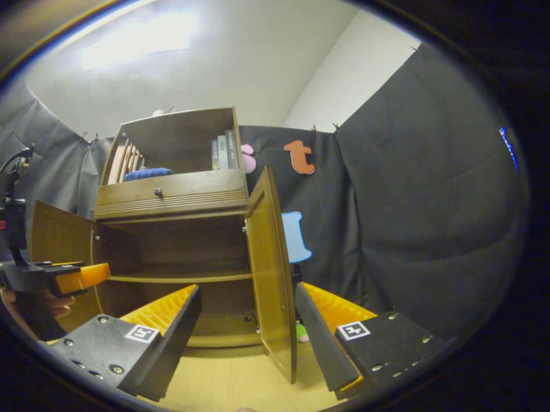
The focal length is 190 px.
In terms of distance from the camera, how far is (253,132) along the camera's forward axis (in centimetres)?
117.3

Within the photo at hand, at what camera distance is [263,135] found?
1186mm

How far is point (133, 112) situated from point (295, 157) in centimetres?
234.5

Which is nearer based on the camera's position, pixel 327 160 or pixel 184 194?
pixel 184 194

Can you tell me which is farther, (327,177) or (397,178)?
(327,177)

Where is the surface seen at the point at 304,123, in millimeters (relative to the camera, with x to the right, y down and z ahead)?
(400, -1158, 2065)

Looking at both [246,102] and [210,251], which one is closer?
[210,251]

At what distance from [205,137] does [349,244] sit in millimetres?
1090

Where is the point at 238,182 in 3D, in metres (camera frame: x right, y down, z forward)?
(-0.117, -0.086, 0.584)

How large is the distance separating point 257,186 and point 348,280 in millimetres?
972

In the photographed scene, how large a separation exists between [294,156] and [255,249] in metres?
0.902

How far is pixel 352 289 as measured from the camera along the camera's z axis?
3.215 ft

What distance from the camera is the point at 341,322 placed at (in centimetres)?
8.6

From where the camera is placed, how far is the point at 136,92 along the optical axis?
1.362 m

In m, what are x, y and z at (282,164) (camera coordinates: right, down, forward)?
(0.050, -0.297, 1.136)

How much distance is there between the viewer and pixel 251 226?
49.2 cm

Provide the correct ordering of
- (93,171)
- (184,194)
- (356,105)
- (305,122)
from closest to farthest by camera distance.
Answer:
1. (184,194)
2. (93,171)
3. (356,105)
4. (305,122)

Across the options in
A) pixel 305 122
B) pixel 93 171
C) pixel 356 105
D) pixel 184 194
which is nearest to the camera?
pixel 184 194

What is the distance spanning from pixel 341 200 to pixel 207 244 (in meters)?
0.850

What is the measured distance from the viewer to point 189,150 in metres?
0.951

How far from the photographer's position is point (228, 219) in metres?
0.622

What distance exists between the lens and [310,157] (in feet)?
4.020

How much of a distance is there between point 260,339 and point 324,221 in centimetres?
78.6
